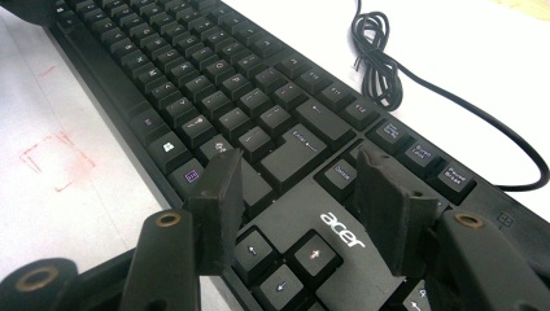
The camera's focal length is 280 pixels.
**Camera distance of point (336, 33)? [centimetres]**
~25.0 centimetres

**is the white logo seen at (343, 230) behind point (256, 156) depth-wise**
no

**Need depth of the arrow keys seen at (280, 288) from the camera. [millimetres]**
~112 millimetres

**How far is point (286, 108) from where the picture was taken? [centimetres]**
~16.8 centimetres

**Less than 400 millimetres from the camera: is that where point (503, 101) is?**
yes

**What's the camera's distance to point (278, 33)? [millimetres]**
~248 millimetres

